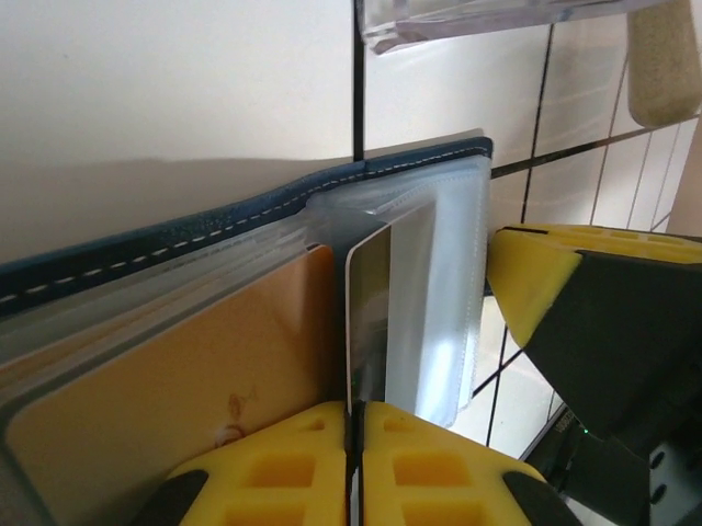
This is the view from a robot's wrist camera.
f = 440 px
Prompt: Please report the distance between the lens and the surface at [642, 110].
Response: 6.2in

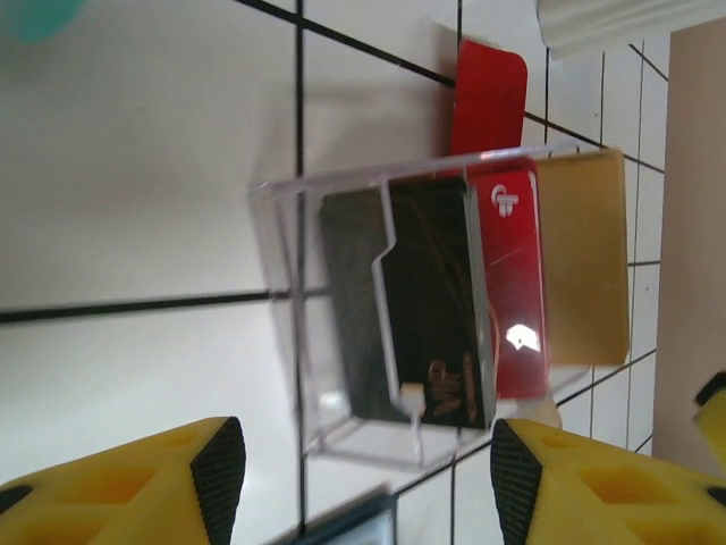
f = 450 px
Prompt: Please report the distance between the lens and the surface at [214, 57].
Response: 5.6in

